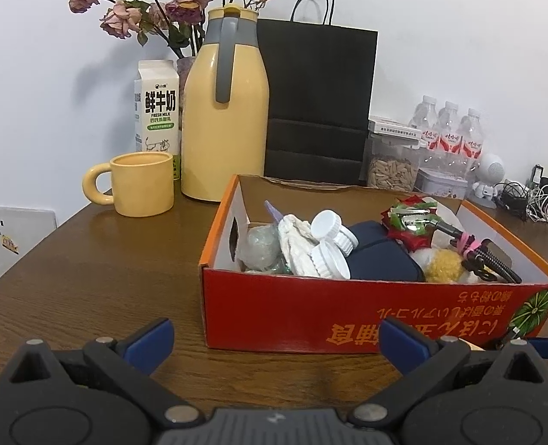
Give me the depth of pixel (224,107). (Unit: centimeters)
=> Around 44.9 cm.
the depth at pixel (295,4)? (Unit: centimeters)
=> 59.6 cm, roughly.
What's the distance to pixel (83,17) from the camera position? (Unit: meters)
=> It's 0.599 m away.
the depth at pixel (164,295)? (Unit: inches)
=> Estimated at 11.0 in.
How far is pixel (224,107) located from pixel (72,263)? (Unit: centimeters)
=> It's about 29.8 cm.
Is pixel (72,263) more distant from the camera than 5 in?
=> Yes
